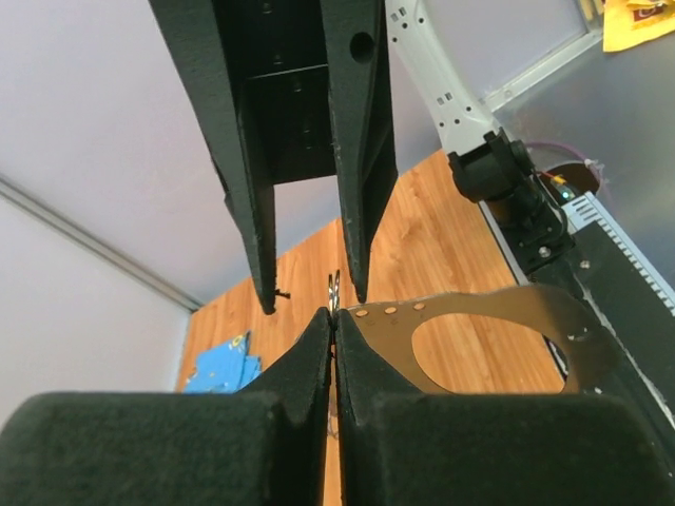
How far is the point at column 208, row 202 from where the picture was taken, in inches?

That's 37.5 inches.

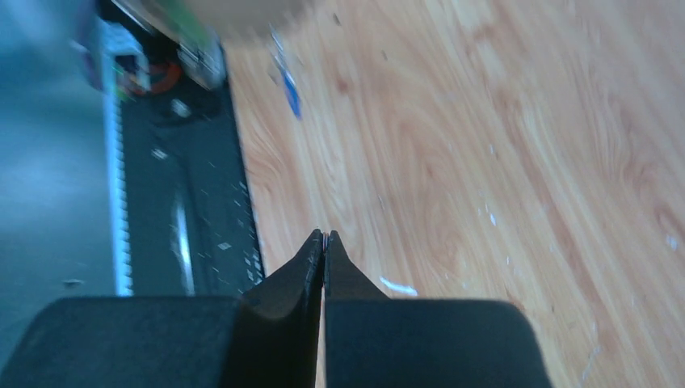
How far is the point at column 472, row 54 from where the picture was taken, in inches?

That's 14.6 inches.

